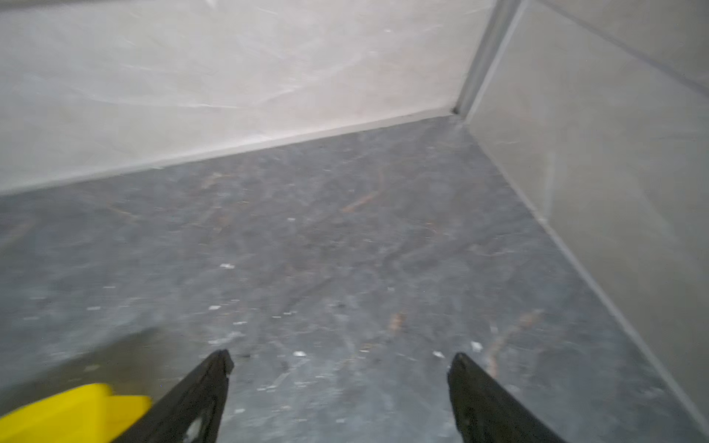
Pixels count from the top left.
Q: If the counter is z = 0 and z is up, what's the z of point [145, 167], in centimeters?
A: 0.0
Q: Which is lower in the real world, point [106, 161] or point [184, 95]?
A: point [106, 161]
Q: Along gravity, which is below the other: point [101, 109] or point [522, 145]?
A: point [522, 145]
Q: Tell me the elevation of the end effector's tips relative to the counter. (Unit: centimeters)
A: 21.6
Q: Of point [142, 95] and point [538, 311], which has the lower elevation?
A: point [538, 311]
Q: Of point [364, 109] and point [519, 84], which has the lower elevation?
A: point [364, 109]
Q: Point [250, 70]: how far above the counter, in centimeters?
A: 12.1
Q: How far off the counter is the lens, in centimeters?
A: 32.2
